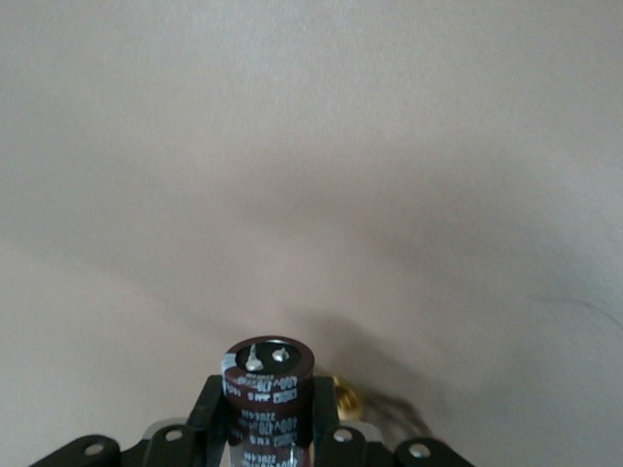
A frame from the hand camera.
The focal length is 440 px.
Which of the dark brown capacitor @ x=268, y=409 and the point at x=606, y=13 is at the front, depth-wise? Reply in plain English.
Between the dark brown capacitor @ x=268, y=409 and the point at x=606, y=13, the one closer to the camera is the dark brown capacitor @ x=268, y=409.
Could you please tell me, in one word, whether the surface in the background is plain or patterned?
Plain
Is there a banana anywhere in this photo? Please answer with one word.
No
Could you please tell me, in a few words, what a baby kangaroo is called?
A joey
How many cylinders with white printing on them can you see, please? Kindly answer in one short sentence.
There is one cylinder with white printing on it.
